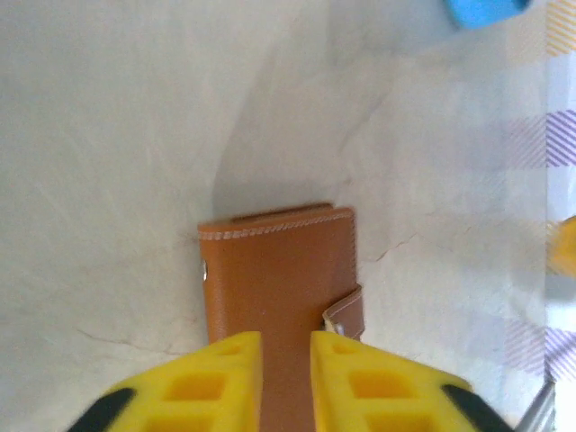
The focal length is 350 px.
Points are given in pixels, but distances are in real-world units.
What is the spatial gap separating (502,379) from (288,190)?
0.365 m

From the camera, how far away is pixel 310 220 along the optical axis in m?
0.148

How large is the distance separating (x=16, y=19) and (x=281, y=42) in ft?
0.331

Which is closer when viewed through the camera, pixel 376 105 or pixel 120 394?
pixel 120 394

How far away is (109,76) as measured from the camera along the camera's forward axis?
11.2cm

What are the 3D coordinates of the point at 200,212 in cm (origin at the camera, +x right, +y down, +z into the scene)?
(-3.1, -0.2, 13.3)

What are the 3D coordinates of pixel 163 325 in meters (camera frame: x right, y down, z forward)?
(-0.042, 0.038, 0.123)

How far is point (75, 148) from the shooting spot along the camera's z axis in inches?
4.13

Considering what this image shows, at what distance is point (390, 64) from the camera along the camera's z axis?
0.225 m

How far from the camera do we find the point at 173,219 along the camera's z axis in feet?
0.413

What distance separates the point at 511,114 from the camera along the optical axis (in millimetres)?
400

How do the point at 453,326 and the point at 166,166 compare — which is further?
the point at 453,326

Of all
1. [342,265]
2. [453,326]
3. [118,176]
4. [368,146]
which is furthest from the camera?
[453,326]

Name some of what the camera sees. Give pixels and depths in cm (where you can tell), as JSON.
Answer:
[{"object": "blue tray", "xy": [486, 11]}, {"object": "card holder", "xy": [279, 279], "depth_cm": 13.7}]

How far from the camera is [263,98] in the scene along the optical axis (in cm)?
15.4

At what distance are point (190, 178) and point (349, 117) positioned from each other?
10.5cm

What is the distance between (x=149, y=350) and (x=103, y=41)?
0.102 metres

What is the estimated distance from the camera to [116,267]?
0.371ft
